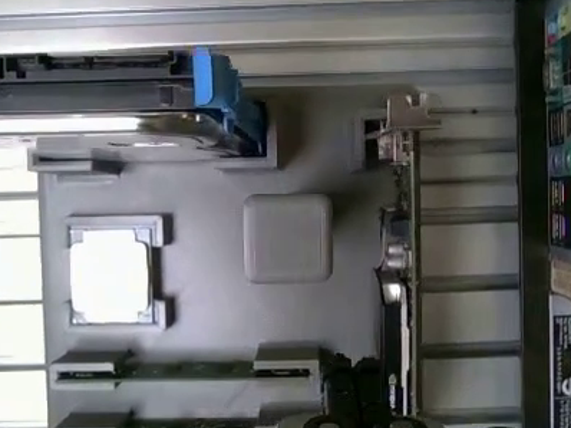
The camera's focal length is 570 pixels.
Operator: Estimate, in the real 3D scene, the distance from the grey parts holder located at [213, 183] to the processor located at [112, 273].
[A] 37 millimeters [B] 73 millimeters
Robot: B
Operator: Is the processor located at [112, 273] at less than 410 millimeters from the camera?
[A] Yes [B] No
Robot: A
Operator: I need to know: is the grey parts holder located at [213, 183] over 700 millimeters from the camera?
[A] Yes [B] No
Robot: B
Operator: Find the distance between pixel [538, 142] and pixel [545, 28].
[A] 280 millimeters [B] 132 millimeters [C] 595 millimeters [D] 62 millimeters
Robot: D
